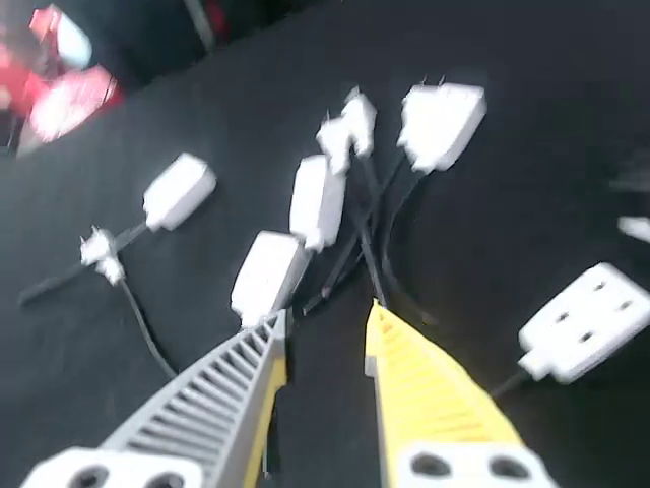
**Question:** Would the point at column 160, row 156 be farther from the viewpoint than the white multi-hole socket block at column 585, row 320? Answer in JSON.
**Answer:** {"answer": true}

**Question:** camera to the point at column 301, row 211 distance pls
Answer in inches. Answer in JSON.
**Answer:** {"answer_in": 11}

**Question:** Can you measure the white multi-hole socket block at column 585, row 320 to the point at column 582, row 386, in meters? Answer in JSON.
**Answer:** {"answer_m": 0.03}

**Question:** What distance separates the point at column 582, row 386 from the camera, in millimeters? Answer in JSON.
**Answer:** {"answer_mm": 208}

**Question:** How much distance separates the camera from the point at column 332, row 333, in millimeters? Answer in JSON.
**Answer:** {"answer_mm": 258}

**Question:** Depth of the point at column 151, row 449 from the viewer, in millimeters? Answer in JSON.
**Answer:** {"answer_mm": 78}

